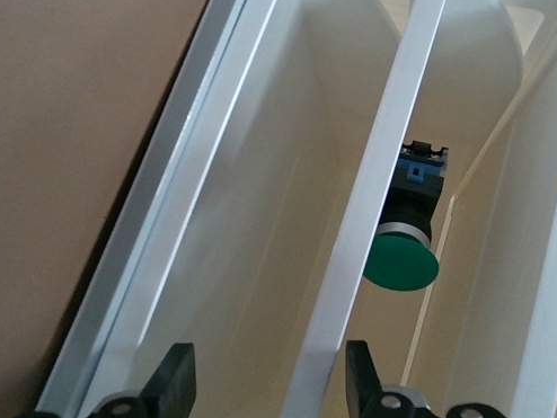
the point at 448,129 farther than the point at 546,5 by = 9 cm
measured depth of the point at 158,224 = 16 cm
the point at 478,96 or the point at 199,37 nearer camera = the point at 199,37
